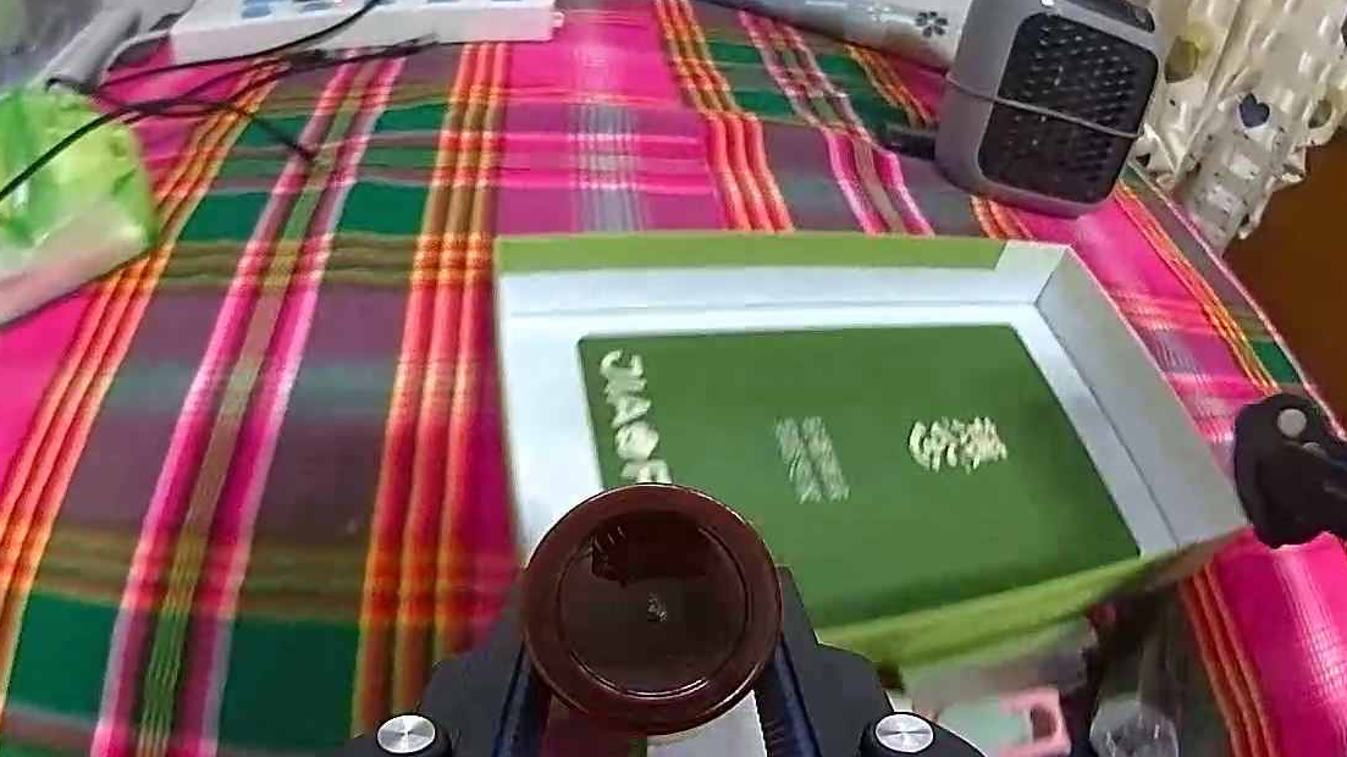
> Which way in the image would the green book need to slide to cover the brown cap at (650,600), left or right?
left
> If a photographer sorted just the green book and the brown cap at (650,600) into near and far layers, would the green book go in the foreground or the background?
the background
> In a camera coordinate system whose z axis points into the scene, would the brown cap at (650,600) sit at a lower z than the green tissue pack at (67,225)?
yes
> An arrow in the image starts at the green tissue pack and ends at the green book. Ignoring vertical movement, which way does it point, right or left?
right
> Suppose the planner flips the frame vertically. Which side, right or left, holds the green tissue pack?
left
